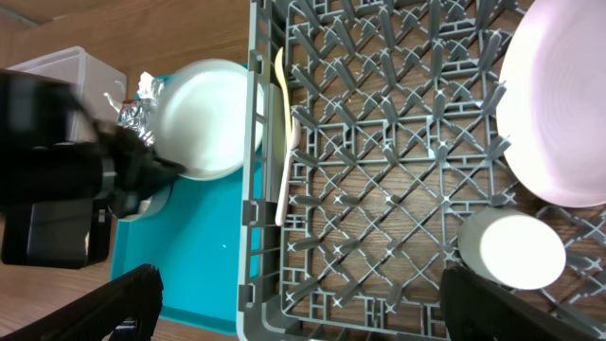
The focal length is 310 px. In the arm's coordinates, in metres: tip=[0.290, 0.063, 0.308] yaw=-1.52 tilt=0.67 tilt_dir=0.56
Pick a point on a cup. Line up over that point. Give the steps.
Cup: pixel (512, 250)
Going straight down, the gripper lands at: (390, 232)
Error right in the image ≈ 0.103 m
Error up in the image ≈ -0.007 m
Image right, in the arm's axes = (cos(yaw), sin(yaw)) = (cos(-1.52), sin(-1.52)) = (0.051, -0.999)
Image up, in the arm's axes = (-sin(yaw), cos(yaw)) = (0.999, 0.051)
Move = error right × image right + error up × image up = 0.103 × (0.051, -0.999) + (-0.007) × (0.999, 0.051) = (-0.002, -0.103) m
Target = tip + move = (0.290, 0.063) + (-0.002, -0.103) = (0.288, -0.040) m
Distance to move = √((-0.002)² + (-0.103)²) = 0.103 m
Lined up before moving (within 0.02 m)? 0.103 ≥ 0.02, so no
